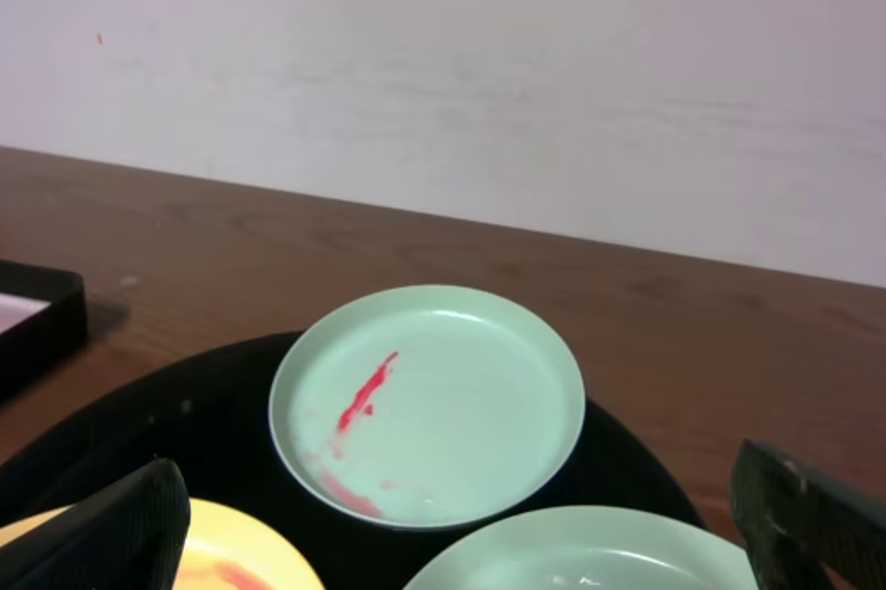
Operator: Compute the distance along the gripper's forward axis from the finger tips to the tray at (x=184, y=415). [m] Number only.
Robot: 0.203
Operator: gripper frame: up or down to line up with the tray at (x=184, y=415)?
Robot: down
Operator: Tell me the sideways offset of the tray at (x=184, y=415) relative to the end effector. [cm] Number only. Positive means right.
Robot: -16.0
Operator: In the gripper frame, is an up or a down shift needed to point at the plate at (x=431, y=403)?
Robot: down
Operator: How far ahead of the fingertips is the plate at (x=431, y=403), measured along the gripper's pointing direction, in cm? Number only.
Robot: 21.2
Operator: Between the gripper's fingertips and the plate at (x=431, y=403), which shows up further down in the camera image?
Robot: the gripper's fingertips
